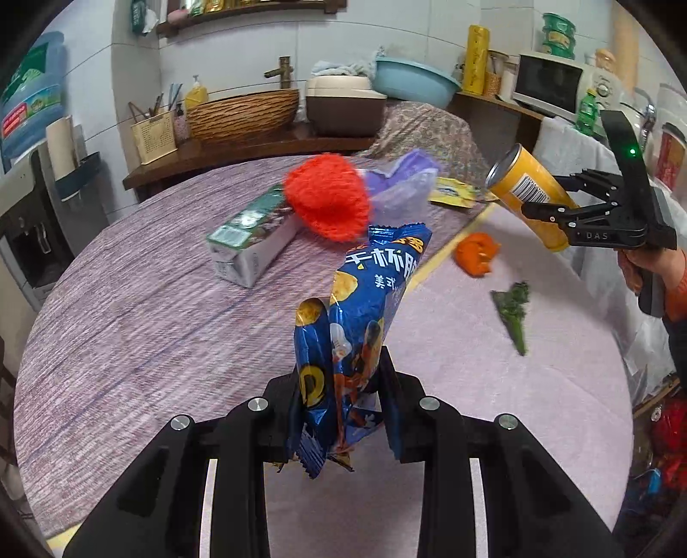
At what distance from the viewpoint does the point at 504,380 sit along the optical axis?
175mm

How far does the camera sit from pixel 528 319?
220 millimetres

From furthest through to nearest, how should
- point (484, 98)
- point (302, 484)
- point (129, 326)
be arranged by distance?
point (484, 98), point (129, 326), point (302, 484)

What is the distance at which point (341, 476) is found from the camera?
12.9 cm

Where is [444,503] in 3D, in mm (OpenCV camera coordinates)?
(22, 48, 40)

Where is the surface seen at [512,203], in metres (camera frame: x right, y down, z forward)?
(0.177, -0.089, 0.225)

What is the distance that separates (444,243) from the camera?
0.978 ft

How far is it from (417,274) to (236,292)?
0.175 meters

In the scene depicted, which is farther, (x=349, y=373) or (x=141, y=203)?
(x=141, y=203)

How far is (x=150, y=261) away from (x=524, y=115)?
4.199 ft

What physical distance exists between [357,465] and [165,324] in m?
0.194

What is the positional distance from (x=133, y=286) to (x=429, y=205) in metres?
0.407

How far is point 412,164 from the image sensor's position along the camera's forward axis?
29.9 cm

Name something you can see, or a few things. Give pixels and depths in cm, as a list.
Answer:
- blue snack bag [357,326]: 8.6 cm

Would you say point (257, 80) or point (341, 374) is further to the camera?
point (257, 80)

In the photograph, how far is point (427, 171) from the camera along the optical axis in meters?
0.218

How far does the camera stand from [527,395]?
16.3 cm

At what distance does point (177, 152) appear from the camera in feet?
2.200
